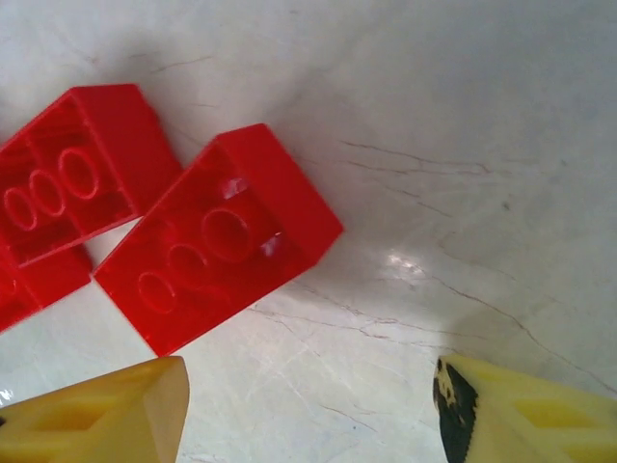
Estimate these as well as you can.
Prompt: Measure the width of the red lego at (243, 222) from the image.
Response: 3.1 centimeters

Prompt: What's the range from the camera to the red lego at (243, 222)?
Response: 7.8 centimeters

